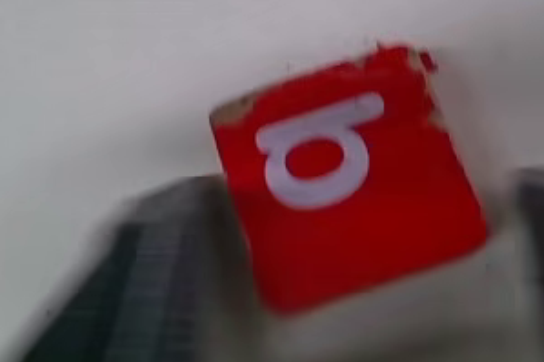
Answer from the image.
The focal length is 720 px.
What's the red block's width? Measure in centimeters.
roughly 3.2 cm

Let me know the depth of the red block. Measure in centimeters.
Roughly 10.1 cm.

